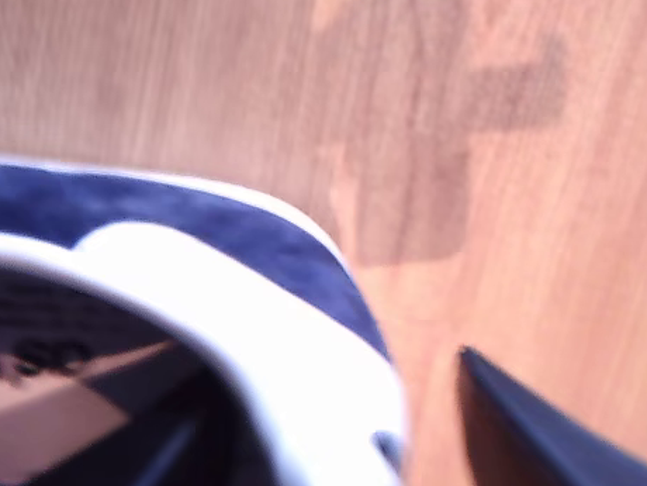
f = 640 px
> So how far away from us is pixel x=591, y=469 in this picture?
0.084 m
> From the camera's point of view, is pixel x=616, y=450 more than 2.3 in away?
yes
